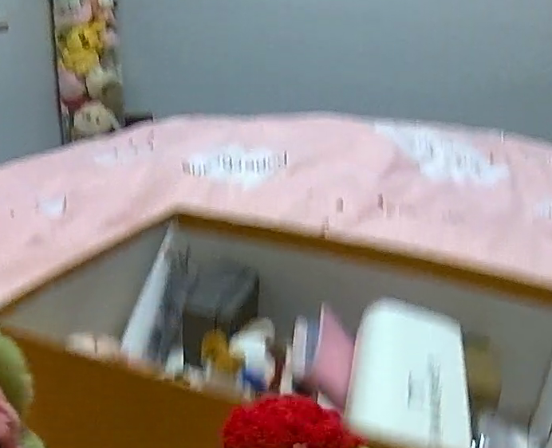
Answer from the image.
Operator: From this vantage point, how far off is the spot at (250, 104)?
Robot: 2.344 meters.
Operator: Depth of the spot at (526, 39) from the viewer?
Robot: 1.973 meters.
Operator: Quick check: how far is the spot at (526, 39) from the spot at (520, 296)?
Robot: 1.909 meters.
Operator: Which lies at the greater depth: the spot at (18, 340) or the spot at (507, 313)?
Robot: The spot at (507, 313).
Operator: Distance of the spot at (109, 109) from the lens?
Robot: 2.365 meters.
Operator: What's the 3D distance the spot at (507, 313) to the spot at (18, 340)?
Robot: 0.303 meters.
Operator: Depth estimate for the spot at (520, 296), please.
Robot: 0.374 meters.
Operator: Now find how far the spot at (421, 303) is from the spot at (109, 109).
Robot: 2.179 meters.
